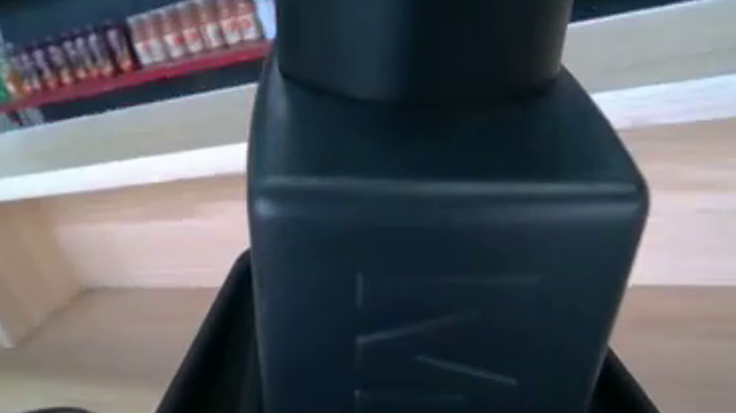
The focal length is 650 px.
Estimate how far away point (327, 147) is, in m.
0.060
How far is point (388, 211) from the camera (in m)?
0.057
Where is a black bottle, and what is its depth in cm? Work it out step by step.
Location: (448, 187)
Edge pixels: (253, 247), (634, 247)
Span in pixels = 634 - 253 = 381 px
True span ≈ 3.5 cm
Depth = focal length · true span / span in pixels = 650 · 3.5 / 381 = 6.0 cm
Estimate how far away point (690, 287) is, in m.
0.452
